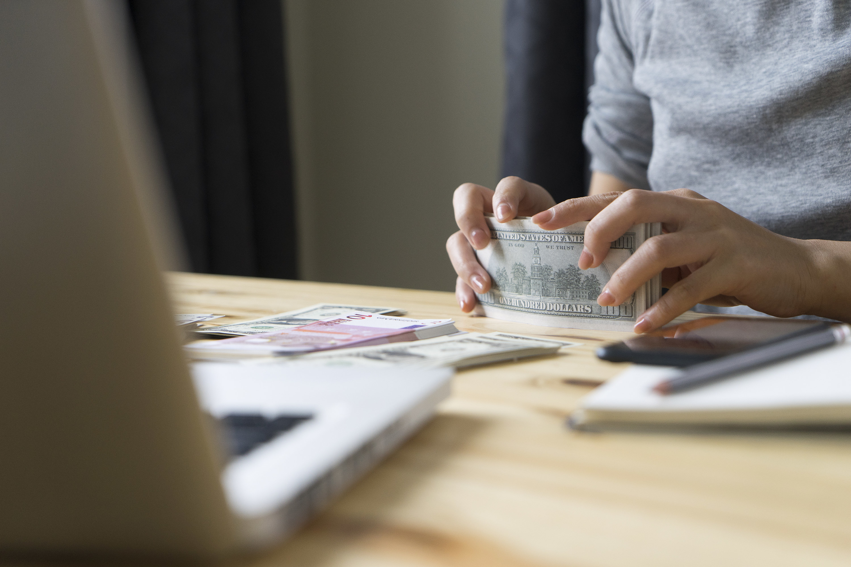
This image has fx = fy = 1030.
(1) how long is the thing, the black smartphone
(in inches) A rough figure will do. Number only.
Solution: 5
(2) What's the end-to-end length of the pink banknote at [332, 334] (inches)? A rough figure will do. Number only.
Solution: 7
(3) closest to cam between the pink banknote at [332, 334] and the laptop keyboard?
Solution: laptop keyboard
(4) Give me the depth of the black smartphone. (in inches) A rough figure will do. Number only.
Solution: 23
